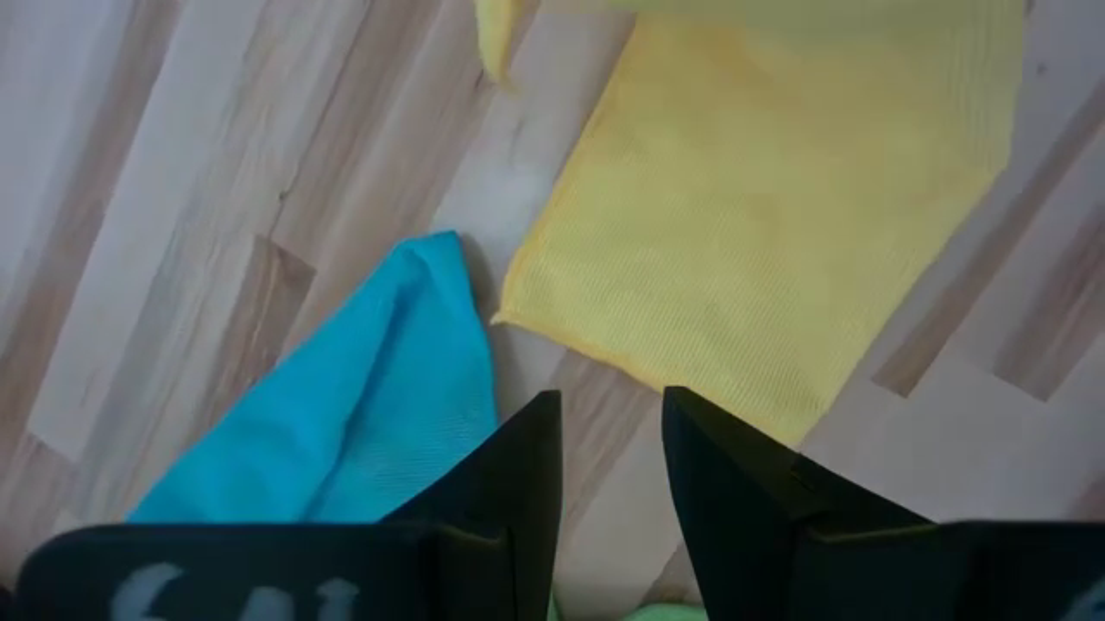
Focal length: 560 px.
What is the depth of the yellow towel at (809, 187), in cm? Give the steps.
True size ~ 15.1 cm
Edges: (596, 106), (946, 239)
Size in the image = sqrt((946 - 596)**2 + (239 - 106)**2) = 374 px
Depth = focal length * true size / size in the image = 560 * 15.1 / 374 = 22.6 cm
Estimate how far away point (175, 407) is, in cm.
31.1
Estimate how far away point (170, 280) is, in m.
0.304
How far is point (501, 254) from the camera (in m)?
0.262
